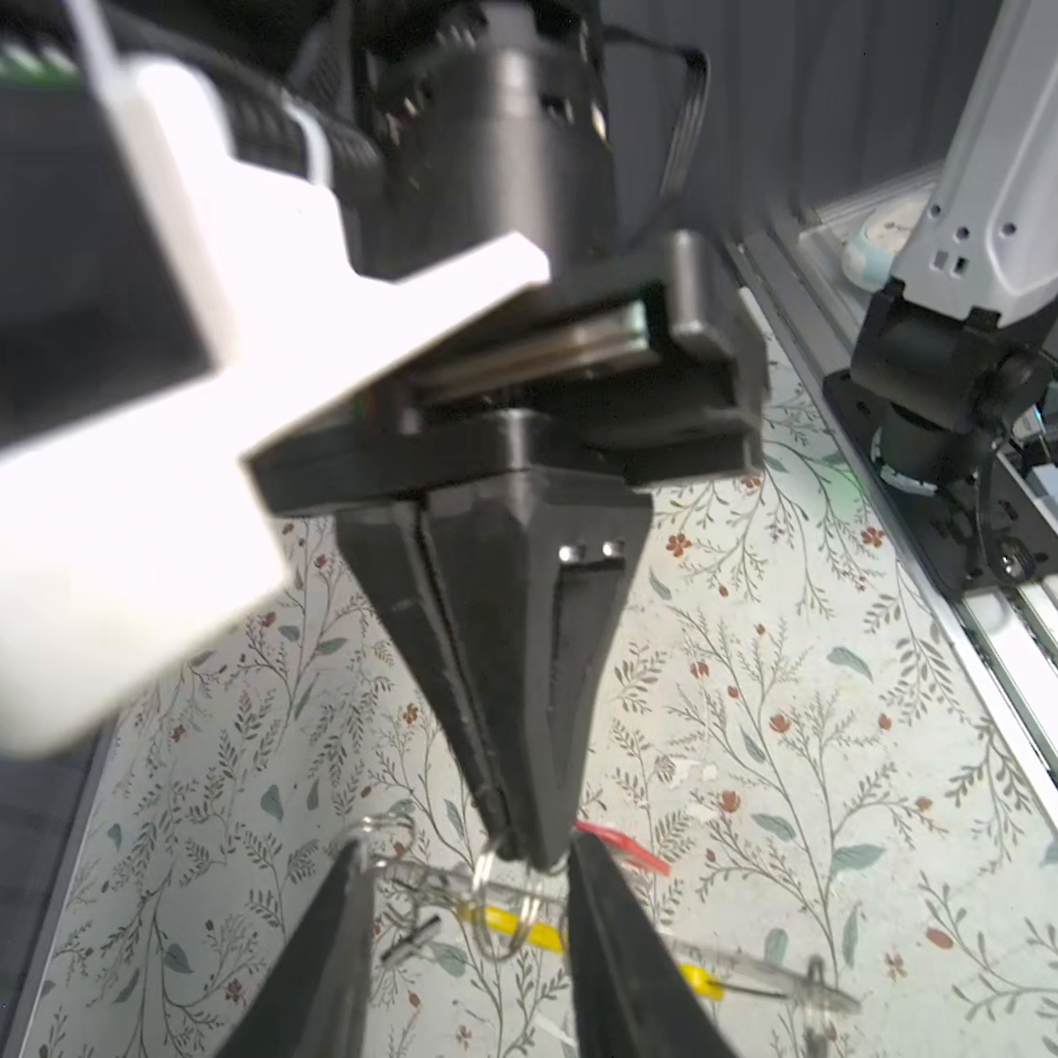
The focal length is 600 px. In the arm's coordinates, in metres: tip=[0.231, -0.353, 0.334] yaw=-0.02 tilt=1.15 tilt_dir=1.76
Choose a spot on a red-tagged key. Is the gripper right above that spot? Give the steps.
Red-tagged key: pixel (657, 865)
Where the gripper would land: (462, 873)
Error right in the picture ≈ -0.014 m (measured in the arm's xy plane; from this camera angle, the point appears right of the landing spot)
Error up in the picture ≈ 0.048 m
Picture right, in the arm's axes = (cos(yaw), sin(yaw)) = (cos(-0.02), sin(-0.02)) = (1.000, -0.020)
Picture up, in the arm's axes = (-sin(yaw), cos(yaw)) = (0.020, 1.000)
Move = error right × picture right + error up × picture up = -0.014 × (1.000, -0.020) + 0.048 × (0.020, 1.000) = (-0.013, 0.048) m
Goal = tip + move = (0.231, -0.353) + (-0.013, 0.048) = (0.218, -0.305) m
Distance to move = √((-0.013)² + 0.048²) = 0.050 m
Lined up (within 0.02 m)? 0.050 ≥ 0.02, so no
